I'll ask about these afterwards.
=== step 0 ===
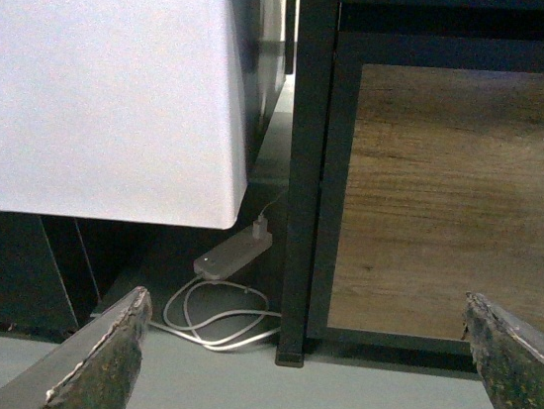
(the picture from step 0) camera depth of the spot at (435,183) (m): 0.489
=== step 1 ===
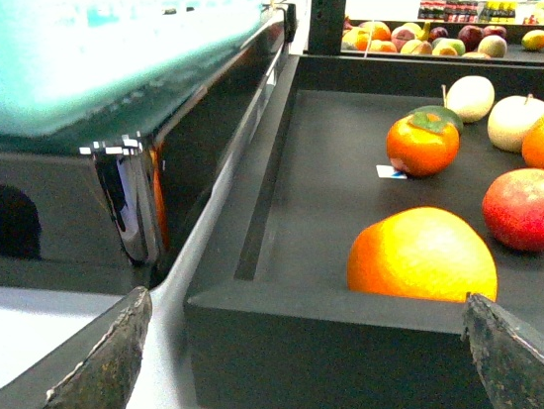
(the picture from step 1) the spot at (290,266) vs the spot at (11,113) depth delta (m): 0.178
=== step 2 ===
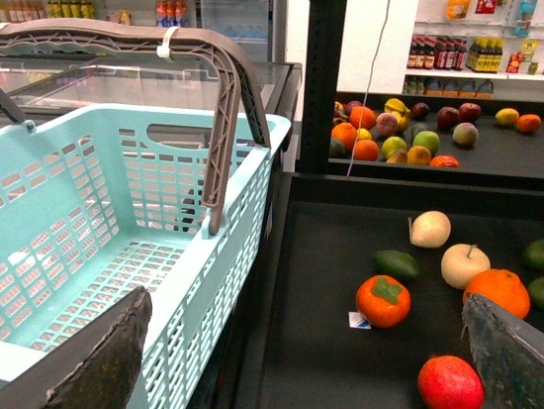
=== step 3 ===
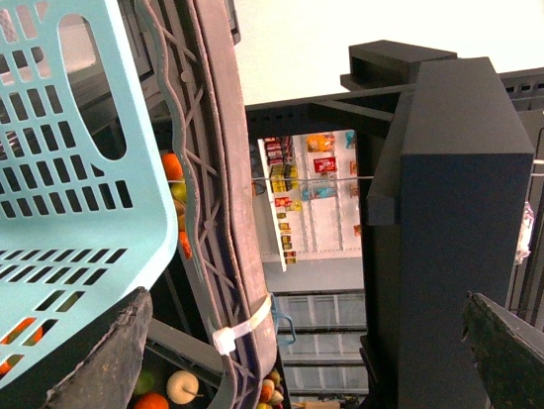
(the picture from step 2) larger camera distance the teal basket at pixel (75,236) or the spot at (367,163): spot at (367,163)
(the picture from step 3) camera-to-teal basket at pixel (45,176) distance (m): 0.327
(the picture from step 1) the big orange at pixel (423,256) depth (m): 0.217
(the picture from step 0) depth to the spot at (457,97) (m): 0.435
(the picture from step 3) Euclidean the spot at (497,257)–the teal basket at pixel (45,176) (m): 0.401
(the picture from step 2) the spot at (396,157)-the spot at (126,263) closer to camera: spot at (126,263)
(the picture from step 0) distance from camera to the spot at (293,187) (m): 0.523
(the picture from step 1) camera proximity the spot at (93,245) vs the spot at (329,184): spot at (93,245)
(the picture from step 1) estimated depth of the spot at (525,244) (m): 0.318
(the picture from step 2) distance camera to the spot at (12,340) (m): 0.397
